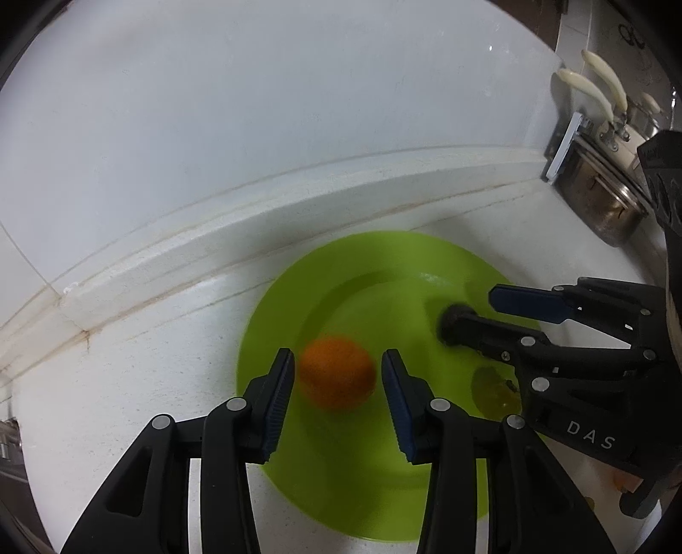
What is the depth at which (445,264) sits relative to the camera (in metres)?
0.195

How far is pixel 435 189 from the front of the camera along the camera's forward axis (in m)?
0.254

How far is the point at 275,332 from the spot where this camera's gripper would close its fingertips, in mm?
48

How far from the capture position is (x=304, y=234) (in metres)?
0.220

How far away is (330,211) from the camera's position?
21.5 cm

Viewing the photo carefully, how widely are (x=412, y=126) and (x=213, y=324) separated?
23.3cm

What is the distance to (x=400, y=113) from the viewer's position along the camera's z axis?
178mm

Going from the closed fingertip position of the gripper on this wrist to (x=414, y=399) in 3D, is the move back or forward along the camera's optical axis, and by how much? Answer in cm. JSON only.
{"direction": "back", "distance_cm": 5.1}

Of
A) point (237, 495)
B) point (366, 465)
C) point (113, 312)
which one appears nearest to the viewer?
point (237, 495)

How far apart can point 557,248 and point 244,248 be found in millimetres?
357

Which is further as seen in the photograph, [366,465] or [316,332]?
[316,332]

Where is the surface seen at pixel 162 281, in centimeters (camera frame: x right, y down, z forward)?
(-14.2, -0.5, 17.8)

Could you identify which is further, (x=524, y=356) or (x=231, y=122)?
(x=231, y=122)

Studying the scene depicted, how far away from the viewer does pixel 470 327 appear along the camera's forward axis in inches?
5.19

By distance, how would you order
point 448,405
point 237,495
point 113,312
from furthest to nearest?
point 113,312, point 448,405, point 237,495

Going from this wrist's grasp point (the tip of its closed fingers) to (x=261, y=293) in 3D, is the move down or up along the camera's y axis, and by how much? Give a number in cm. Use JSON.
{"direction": "up", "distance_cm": 3.1}

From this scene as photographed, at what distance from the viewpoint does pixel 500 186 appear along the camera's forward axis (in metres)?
0.306

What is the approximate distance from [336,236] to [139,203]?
0.166 meters

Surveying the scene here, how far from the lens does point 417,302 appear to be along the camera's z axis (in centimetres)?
18.4

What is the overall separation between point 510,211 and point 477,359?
22.7 cm

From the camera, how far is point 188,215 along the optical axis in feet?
0.538

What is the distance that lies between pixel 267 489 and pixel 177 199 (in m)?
0.196

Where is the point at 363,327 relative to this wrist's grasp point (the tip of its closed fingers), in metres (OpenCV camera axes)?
(0.017, -0.008, 0.042)

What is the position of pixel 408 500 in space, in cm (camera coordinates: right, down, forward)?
(3.9, 11.6, 10.5)

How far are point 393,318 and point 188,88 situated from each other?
19.9cm

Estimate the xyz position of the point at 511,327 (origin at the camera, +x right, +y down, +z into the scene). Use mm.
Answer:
(83, 19, 105)

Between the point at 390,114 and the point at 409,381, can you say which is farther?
the point at 390,114
